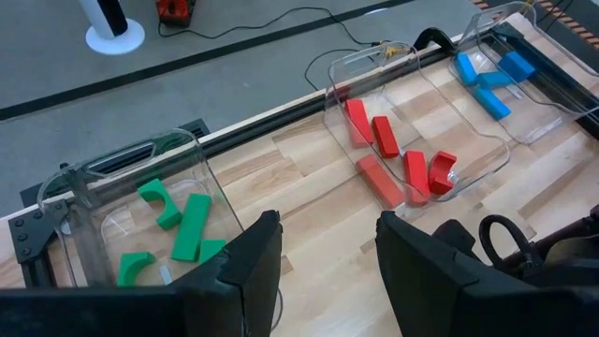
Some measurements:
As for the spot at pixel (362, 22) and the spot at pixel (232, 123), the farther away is the spot at pixel (362, 22).
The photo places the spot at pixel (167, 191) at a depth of 434 mm.
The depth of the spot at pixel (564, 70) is 659 mm.
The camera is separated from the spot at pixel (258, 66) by 1726 mm.
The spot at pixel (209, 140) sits 471 mm from the camera.
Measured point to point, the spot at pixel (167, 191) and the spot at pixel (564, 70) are 842 mm apart.
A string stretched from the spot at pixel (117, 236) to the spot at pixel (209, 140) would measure 182 mm.
